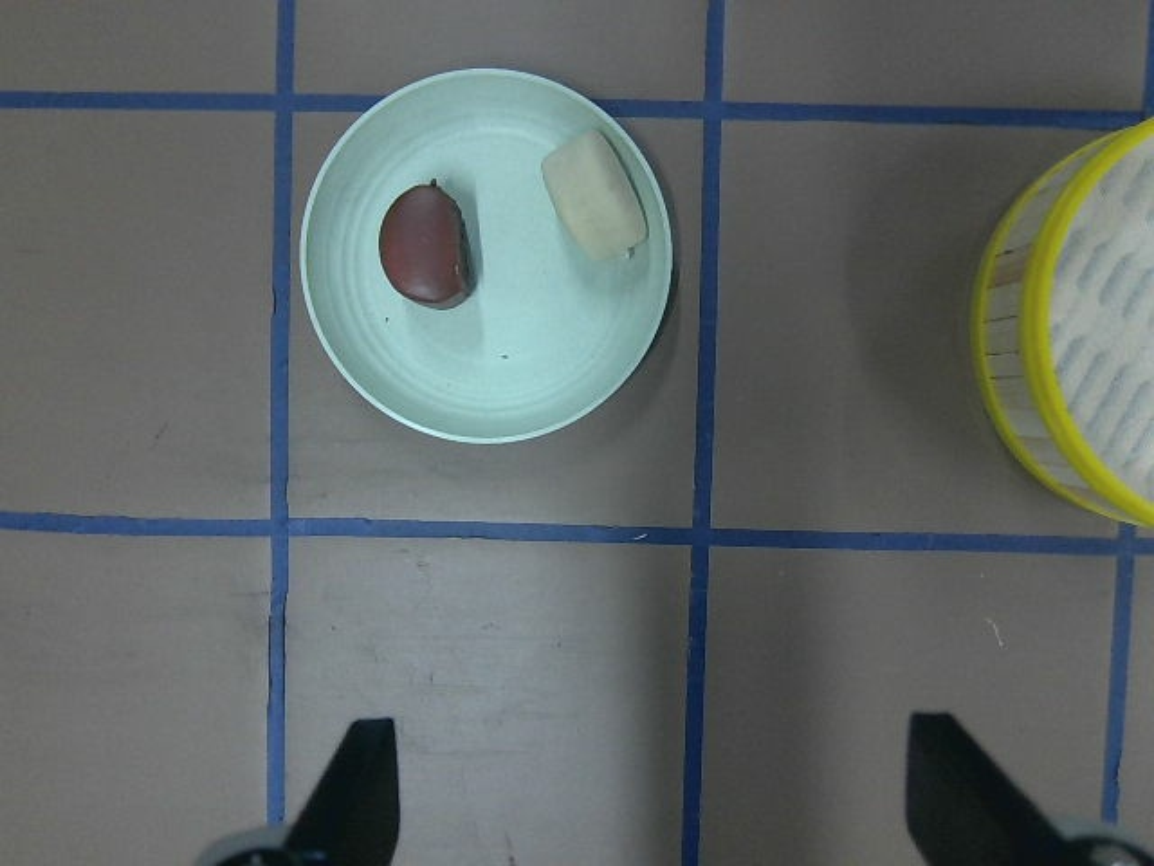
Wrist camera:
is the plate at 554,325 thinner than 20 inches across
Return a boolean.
True
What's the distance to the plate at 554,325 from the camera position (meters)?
0.471 meters.
